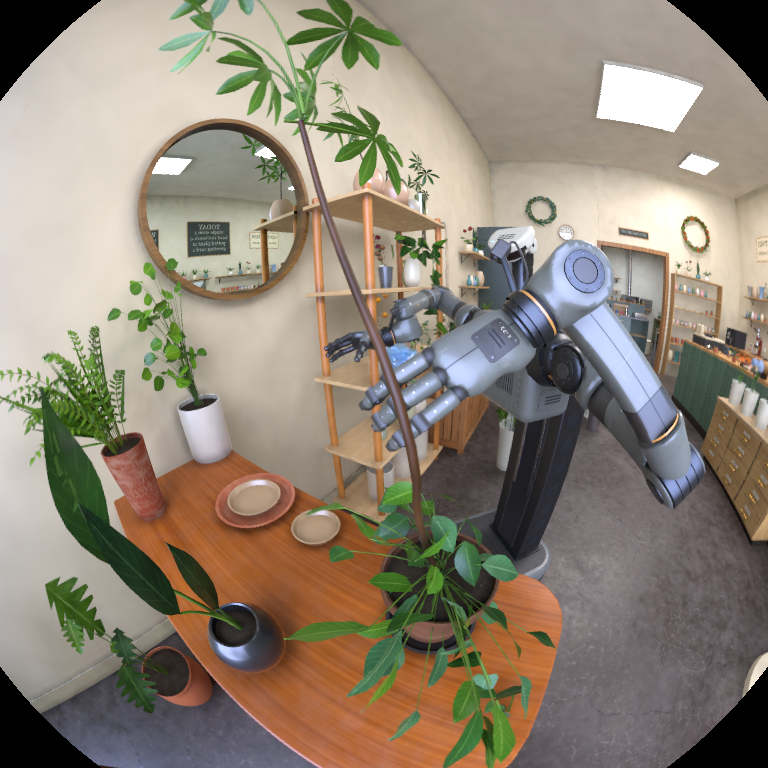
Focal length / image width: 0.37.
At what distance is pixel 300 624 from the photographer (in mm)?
342

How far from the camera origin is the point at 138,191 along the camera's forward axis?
19.72 inches

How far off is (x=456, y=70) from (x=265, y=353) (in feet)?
11.546

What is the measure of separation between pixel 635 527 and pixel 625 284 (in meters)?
8.665

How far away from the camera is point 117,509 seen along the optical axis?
0.511m

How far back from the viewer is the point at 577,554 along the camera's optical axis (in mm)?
1063

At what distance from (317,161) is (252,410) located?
1206 mm

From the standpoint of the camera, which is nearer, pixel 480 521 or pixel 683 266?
pixel 480 521

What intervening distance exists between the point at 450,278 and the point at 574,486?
2.262 meters

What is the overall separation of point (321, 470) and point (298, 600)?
113.1 centimetres

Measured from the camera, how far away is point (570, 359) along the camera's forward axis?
0.460 meters

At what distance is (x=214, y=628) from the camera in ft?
0.797

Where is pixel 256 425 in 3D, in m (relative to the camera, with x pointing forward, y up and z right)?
(1.098, -0.171, -0.526)

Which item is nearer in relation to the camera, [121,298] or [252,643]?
[252,643]

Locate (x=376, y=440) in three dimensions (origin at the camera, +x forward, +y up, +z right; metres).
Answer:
(1.254, -0.250, -0.033)

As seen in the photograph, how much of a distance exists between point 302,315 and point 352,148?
3.539 feet

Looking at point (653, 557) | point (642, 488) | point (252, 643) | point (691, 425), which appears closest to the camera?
point (252, 643)

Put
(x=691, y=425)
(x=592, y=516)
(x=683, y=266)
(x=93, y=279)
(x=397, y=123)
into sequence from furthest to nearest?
(x=683, y=266) → (x=691, y=425) → (x=397, y=123) → (x=592, y=516) → (x=93, y=279)

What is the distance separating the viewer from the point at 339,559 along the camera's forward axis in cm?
28.6

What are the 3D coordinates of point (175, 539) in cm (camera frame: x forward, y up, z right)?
(47.4, -36.1, -48.4)

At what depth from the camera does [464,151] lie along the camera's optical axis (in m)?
2.888

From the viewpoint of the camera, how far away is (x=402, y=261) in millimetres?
1721

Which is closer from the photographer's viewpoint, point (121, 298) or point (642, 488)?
point (121, 298)
